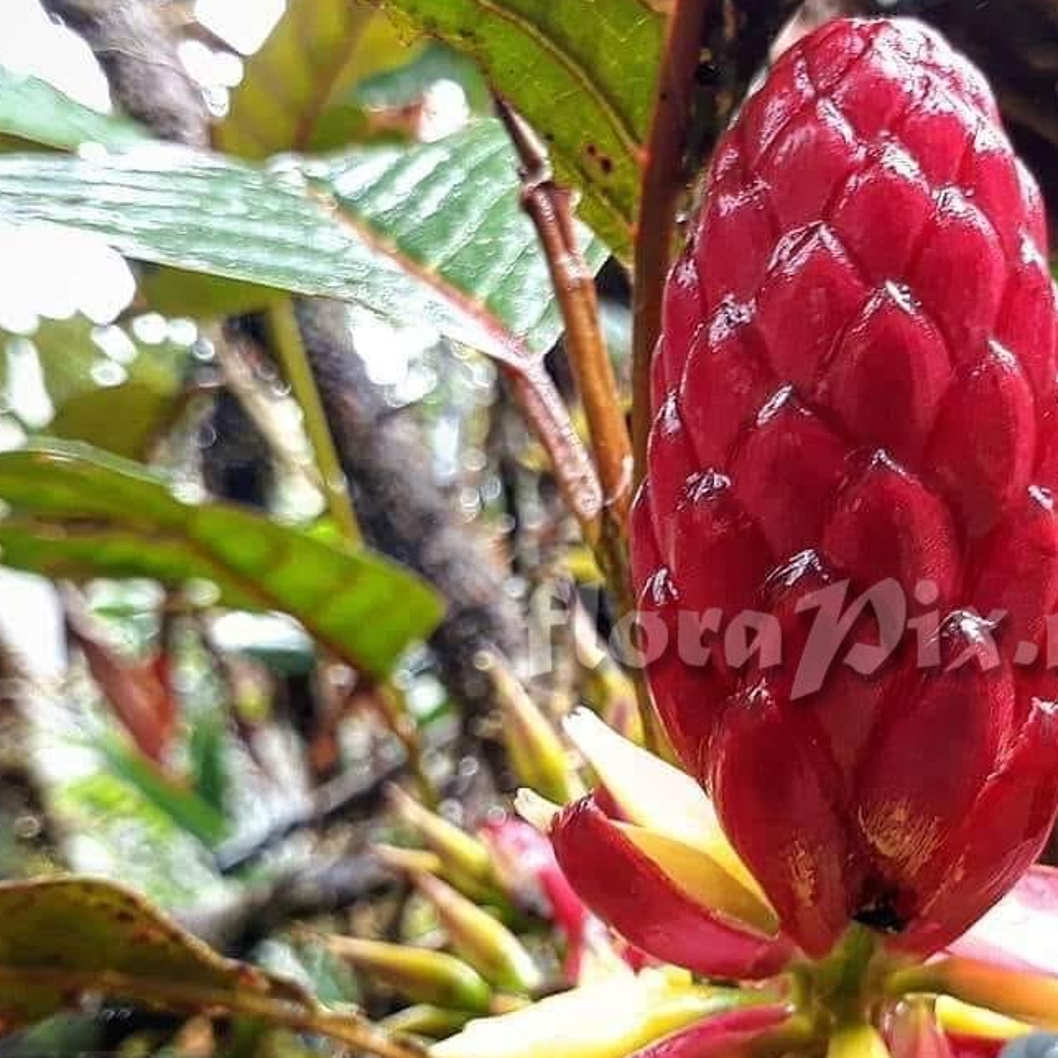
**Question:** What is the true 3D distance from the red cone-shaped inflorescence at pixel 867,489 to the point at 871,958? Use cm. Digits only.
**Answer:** 5.0

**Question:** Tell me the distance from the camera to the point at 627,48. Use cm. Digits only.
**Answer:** 24.5

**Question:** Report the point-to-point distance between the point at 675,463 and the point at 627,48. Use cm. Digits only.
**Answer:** 6.0

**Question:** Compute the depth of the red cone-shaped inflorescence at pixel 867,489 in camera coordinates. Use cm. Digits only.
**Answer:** 20.2

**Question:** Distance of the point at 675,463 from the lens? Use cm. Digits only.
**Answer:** 21.2

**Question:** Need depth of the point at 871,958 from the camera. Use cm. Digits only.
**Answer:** 22.1

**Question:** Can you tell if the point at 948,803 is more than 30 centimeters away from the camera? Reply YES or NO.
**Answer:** NO

